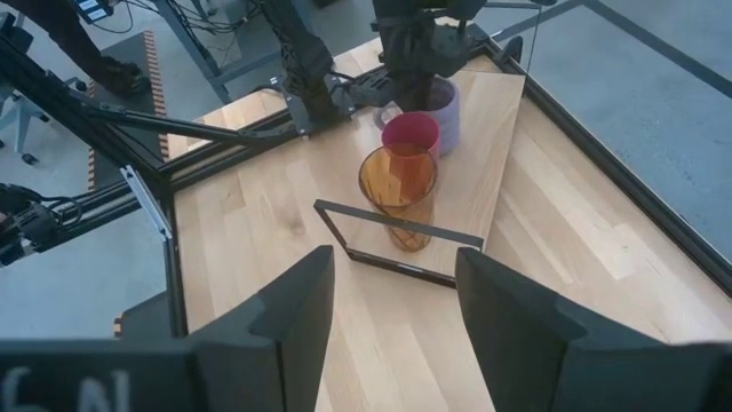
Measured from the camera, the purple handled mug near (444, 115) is 21.0 inches away.
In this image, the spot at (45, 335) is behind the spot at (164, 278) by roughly 37.7 inches.
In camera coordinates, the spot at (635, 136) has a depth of 61.5 inches.
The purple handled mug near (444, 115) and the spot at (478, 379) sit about 14.2 inches from each other.
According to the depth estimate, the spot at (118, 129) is 25.3 inches from the camera.
